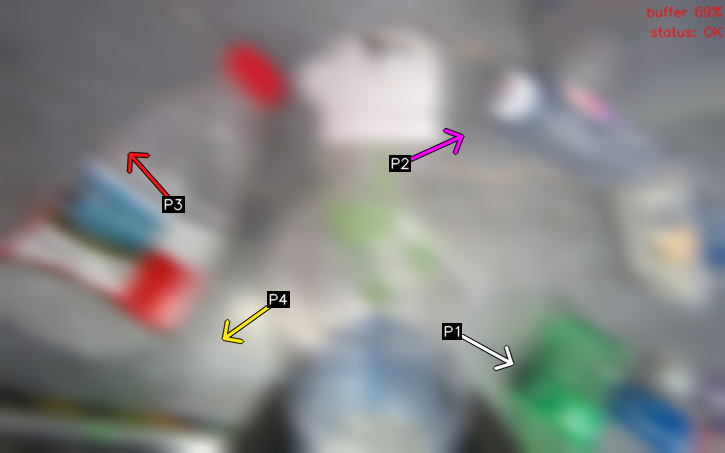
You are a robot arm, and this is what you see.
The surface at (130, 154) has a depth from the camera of 12.4 centimetres.
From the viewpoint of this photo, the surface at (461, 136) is 23.4 centimetres away.
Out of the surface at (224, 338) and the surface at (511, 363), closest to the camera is the surface at (224, 338).
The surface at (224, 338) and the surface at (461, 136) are 24.7 centimetres apart.
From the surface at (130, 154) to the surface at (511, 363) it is 35.1 centimetres.
